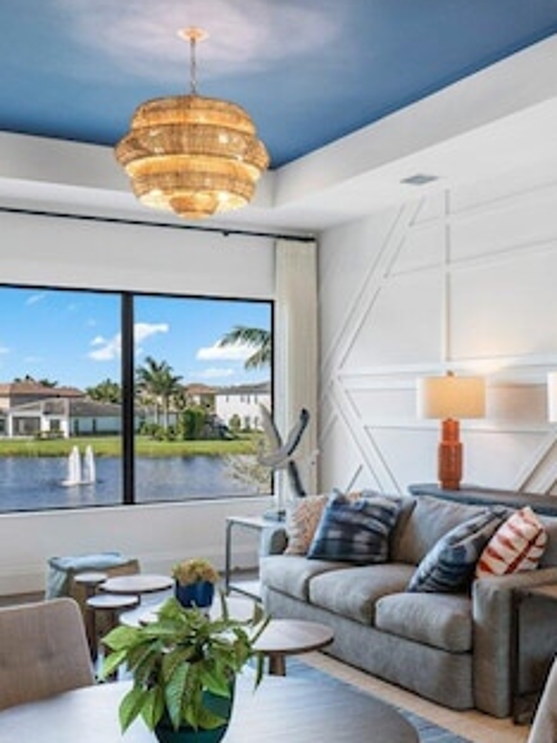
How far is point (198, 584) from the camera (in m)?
3.94
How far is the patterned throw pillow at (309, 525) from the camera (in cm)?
571.1
